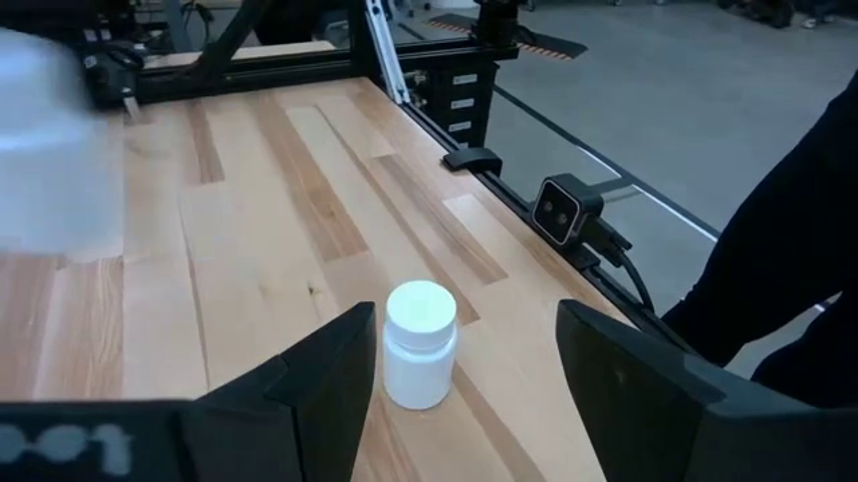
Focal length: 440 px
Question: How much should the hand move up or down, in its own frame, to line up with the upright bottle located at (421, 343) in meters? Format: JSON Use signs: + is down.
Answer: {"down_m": 0.063}

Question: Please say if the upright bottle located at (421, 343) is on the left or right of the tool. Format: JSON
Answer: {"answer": "left"}

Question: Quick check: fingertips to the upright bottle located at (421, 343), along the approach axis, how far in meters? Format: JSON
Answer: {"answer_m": 0.089}

